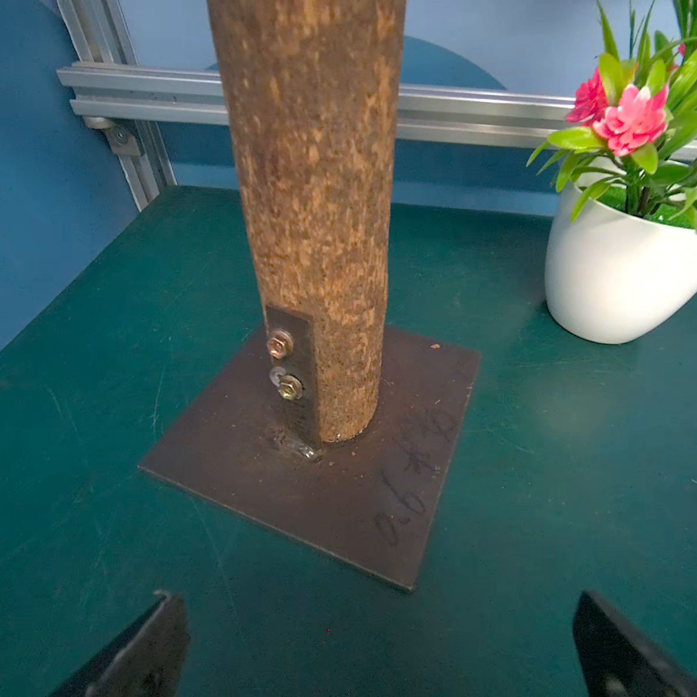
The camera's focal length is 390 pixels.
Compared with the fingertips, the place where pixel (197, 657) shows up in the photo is lower.
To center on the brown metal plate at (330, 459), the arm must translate left.
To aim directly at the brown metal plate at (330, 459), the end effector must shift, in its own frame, down.
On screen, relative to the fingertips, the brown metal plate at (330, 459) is higher.
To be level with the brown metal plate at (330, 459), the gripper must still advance 8.7 cm.
